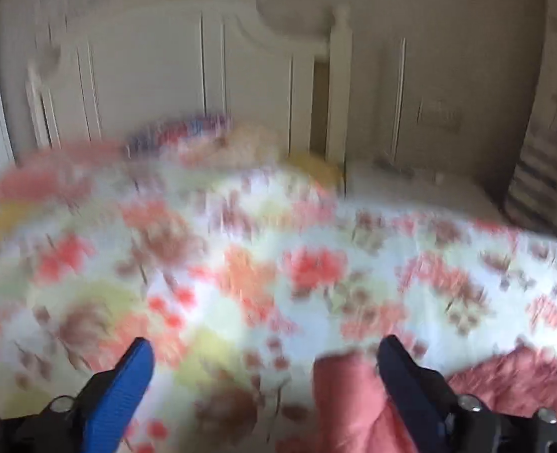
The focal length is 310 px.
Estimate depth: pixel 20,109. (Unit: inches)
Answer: around 47.0 inches
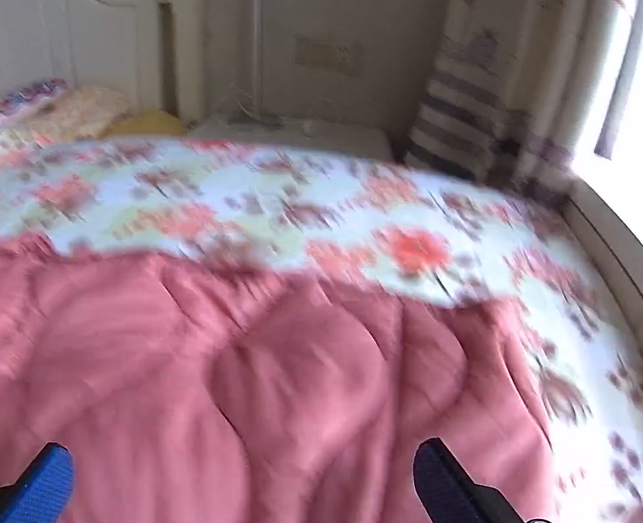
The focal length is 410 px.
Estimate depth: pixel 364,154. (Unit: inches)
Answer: around 35.7 inches
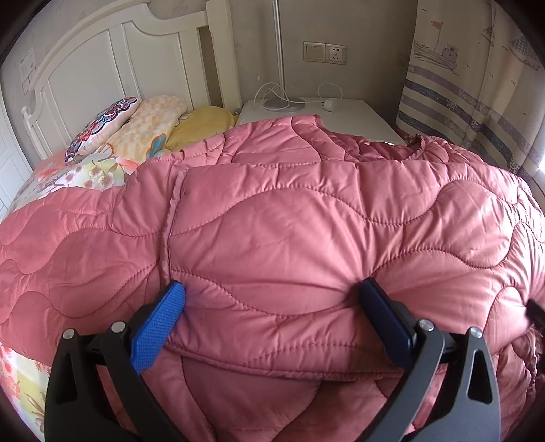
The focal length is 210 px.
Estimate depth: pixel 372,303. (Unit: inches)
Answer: around 3.4 inches
